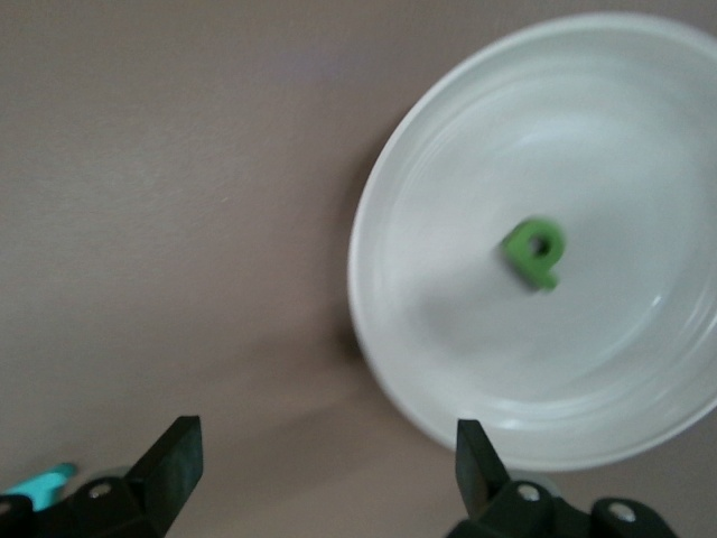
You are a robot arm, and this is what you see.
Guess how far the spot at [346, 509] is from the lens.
0.241 m
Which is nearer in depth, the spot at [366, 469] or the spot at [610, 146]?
the spot at [610, 146]
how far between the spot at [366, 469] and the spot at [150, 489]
0.144 m
